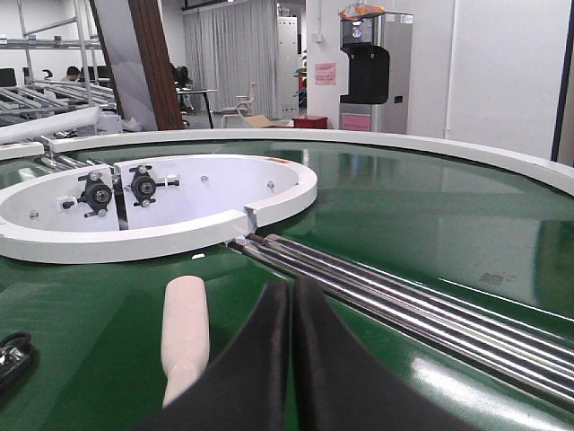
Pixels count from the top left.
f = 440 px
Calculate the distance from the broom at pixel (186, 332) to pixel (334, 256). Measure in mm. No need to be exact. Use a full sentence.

The direct distance between the broom at pixel (186, 332) and pixel (334, 256) works out to 316 millimetres.

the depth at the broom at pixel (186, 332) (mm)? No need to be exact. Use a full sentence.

The scene depth at the broom at pixel (186, 332) is 350 millimetres.

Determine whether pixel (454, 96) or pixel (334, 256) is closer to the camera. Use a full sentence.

Comparing pixel (454, 96) with pixel (334, 256), the nearer to the camera is pixel (334, 256).

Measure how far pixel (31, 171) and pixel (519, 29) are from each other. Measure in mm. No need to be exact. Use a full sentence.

As the crow flies, pixel (31, 171) to pixel (519, 29) is 3088 millimetres.

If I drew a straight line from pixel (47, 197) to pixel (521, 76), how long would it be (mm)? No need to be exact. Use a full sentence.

Taking depth into account, pixel (47, 197) and pixel (521, 76) are 3135 millimetres apart.

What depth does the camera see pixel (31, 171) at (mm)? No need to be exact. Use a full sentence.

Pixel (31, 171) appears at a camera distance of 1227 millimetres.

